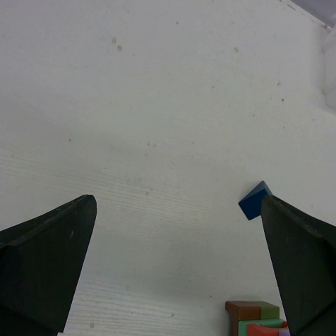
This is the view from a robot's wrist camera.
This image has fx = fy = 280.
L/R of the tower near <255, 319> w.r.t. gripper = right
